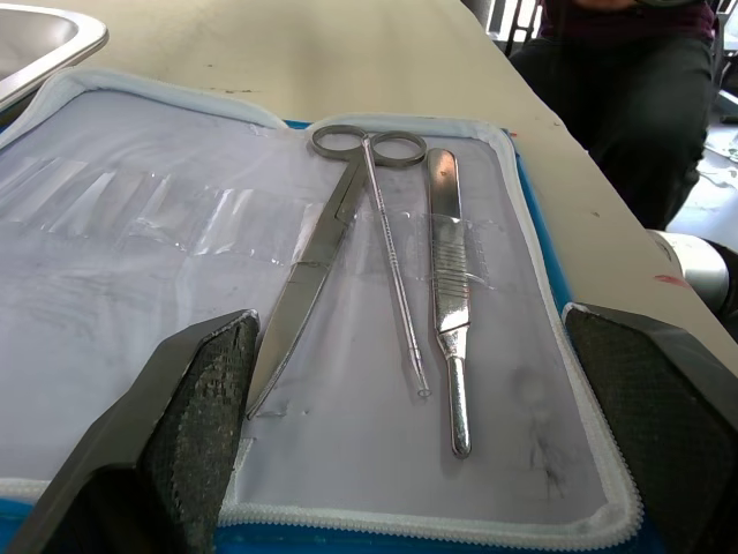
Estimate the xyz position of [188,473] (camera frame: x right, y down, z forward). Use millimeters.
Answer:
(-25, 27, 62)

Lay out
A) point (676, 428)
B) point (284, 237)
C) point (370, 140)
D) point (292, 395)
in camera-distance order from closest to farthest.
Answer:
point (676, 428) < point (292, 395) < point (284, 237) < point (370, 140)

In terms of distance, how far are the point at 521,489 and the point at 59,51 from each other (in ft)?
0.78

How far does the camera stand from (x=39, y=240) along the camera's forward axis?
12.3 cm

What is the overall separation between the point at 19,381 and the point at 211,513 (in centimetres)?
5.7

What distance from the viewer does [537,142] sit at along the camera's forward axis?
20.2 cm

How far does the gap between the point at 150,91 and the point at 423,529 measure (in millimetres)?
188

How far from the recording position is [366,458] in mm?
86

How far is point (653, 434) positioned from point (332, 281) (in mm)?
78

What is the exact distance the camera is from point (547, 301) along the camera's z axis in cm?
11.7

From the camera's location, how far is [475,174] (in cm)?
16.4

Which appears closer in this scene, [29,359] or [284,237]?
[29,359]

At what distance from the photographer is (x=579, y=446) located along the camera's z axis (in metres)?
0.09

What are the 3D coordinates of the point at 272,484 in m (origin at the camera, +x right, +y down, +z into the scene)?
(-0.018, 0.038, 0.082)

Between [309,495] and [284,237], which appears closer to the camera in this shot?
[309,495]

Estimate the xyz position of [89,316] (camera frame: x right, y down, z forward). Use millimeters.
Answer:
(-66, 10, 106)

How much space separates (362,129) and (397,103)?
0.186 feet

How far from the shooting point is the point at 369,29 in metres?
0.33

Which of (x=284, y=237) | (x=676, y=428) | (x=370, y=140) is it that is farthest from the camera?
(x=370, y=140)

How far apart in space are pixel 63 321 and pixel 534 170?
0.17m

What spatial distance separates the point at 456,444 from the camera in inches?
3.47

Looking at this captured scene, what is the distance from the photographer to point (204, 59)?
0.903 ft

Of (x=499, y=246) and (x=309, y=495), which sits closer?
(x=309, y=495)
